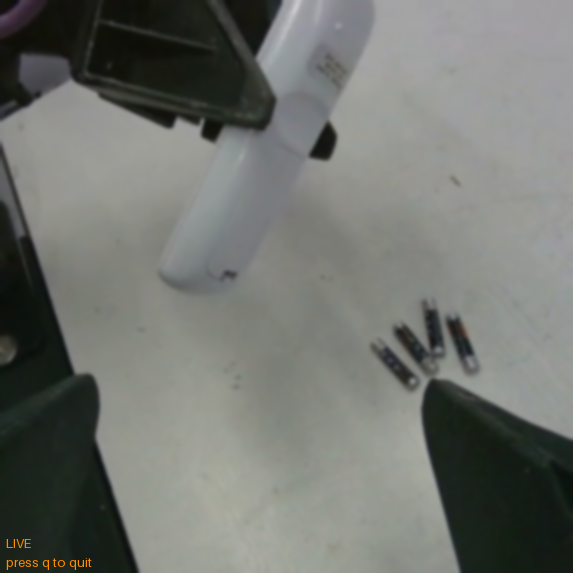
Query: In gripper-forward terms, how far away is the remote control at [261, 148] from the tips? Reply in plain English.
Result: Around 4.1 inches to go.
